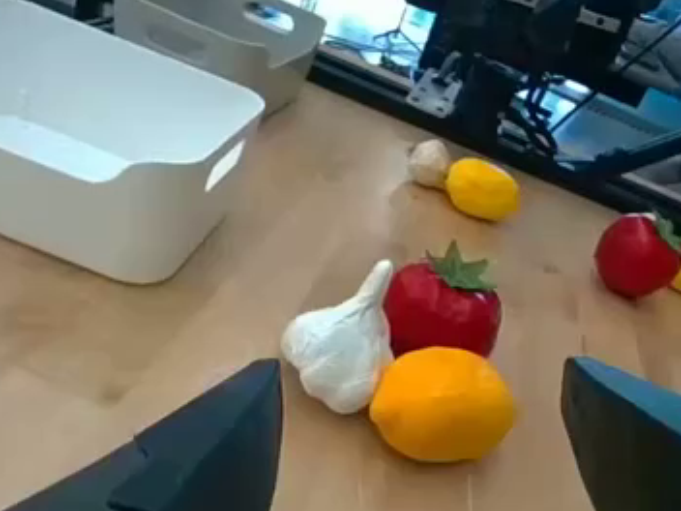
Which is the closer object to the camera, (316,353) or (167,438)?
(167,438)

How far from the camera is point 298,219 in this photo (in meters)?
0.460

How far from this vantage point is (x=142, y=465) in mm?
68

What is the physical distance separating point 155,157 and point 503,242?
29.0 cm

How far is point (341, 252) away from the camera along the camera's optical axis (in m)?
0.442

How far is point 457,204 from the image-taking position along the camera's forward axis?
55.5 cm

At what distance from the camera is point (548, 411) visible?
362mm

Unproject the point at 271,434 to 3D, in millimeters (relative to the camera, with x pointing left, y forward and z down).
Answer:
(10, 95, 27)

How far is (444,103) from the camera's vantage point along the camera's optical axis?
0.736 metres

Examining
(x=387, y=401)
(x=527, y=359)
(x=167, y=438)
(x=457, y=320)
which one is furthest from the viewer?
(x=527, y=359)

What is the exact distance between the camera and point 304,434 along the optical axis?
0.293 meters

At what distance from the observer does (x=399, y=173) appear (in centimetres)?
59.3

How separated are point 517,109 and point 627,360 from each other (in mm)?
361

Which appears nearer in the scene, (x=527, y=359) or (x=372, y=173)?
(x=527, y=359)

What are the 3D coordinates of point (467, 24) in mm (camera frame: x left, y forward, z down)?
(-103, 514, -187)

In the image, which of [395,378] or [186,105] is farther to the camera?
[186,105]

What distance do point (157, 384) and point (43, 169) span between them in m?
0.120

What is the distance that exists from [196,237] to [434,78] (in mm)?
495

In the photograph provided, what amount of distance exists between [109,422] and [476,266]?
0.666ft

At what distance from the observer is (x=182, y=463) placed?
0.225 feet

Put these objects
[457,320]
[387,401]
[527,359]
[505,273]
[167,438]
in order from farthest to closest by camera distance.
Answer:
[505,273] → [527,359] → [457,320] → [387,401] → [167,438]

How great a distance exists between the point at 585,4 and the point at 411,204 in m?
0.213

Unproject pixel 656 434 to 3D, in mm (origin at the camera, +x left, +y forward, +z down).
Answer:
(-40, 76, 22)
